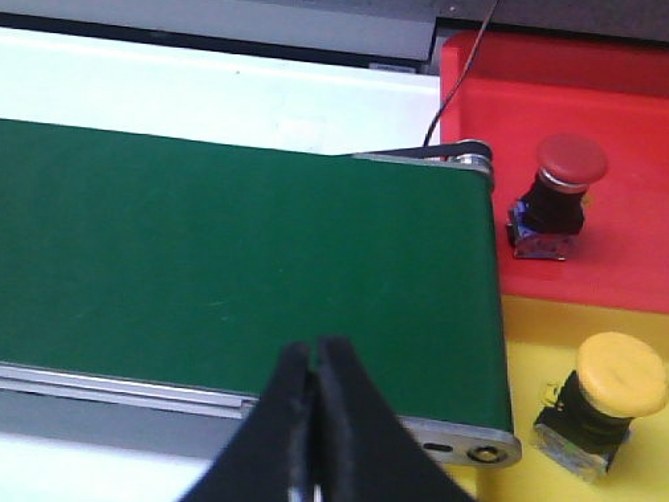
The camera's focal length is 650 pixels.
In top-left-origin pixel coordinates, would checking whether the y of the yellow button near (624, 378) is below the y of the red button near (574, 159) numerically return true?
no
If a curtain were drawn across the photo starting from the left edge, would the yellow button near (624, 378) be hidden before the centre is?
no
Which is nearer to bumping into the bottom border of the picture: the red button near (574, 159) or the yellow button near (624, 378)?
the yellow button
Tapping the red button near (574, 159) on its right edge sends it which way, away from the centre or toward the centre of the image?
toward the centre
